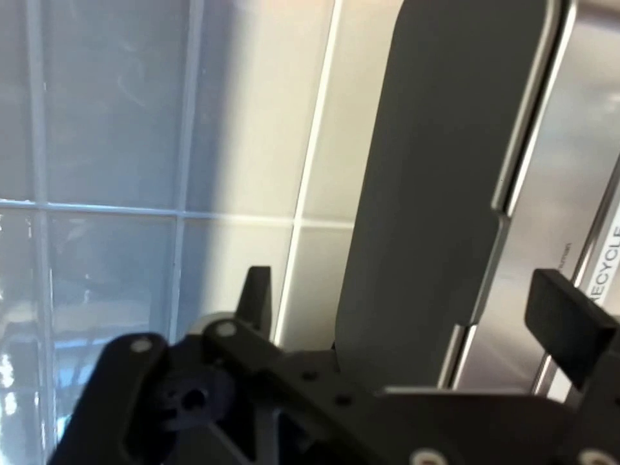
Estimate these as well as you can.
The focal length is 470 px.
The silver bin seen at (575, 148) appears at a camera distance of 18 cm.
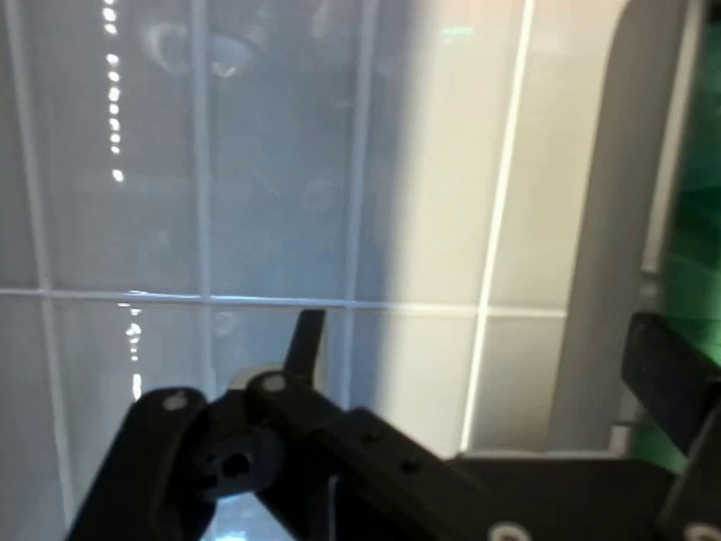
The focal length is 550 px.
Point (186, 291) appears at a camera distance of 39 cm.
